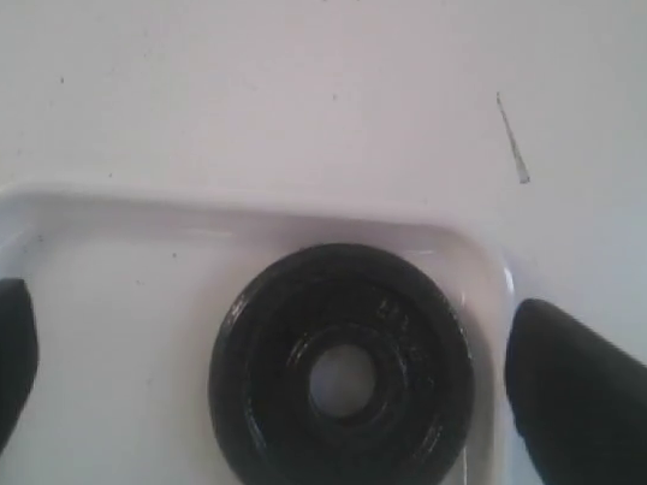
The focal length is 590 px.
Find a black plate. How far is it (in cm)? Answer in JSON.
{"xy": [262, 400], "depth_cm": 20.2}
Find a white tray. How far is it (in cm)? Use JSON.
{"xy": [202, 206], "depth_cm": 22.2}
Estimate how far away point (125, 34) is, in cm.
23.1
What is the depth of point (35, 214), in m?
0.215
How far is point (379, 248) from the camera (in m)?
0.224
